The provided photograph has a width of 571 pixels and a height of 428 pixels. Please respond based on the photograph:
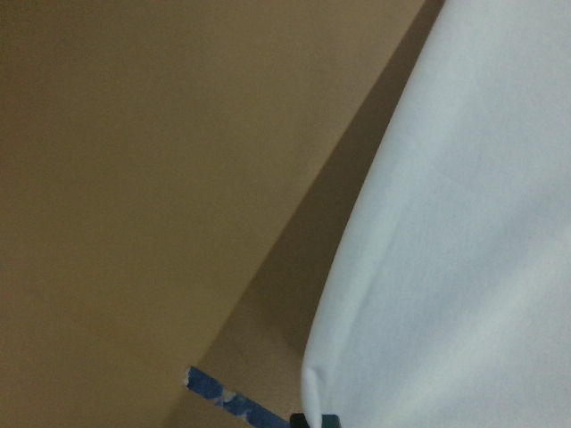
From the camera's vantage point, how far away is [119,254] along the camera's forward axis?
189mm

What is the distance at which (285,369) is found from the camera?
19.9cm

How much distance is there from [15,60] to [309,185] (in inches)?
5.55

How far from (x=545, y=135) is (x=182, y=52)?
179mm

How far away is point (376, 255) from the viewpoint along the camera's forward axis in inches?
7.57

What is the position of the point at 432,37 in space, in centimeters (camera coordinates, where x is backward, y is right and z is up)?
(-20.0, 7.1, 8.7)

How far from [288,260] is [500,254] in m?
0.104

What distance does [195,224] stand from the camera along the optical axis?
192 millimetres

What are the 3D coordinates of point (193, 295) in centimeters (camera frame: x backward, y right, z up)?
(-19.3, -4.3, -3.7)

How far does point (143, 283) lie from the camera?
190mm

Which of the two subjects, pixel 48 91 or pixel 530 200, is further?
pixel 530 200

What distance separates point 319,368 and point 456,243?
89 mm

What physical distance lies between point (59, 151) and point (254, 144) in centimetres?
8.7

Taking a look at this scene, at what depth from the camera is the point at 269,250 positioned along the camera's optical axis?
19.6 centimetres

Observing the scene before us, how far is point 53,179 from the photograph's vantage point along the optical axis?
0.184m

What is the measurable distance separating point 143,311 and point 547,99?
0.220 metres

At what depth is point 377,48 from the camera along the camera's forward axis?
0.651 ft

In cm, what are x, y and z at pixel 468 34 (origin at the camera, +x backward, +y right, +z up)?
(-20.1, 8.9, 8.9)

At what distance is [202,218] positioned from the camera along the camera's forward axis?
0.192 m
